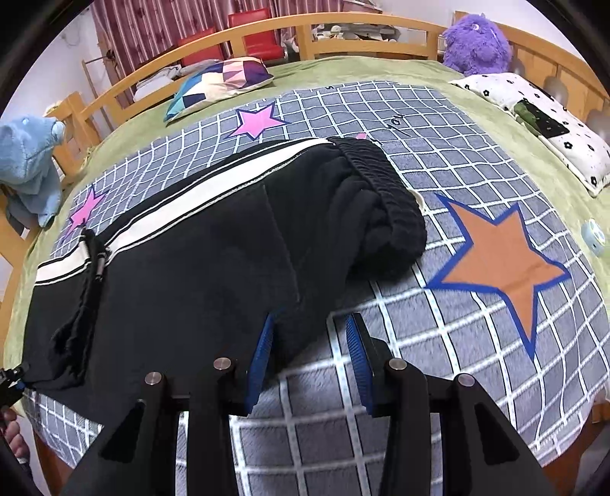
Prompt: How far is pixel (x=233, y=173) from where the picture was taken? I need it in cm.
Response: 23.5 cm

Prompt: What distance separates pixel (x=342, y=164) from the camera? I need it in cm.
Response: 18.4 cm

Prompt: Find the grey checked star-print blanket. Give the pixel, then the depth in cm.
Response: (x=438, y=160), 27.4 cm

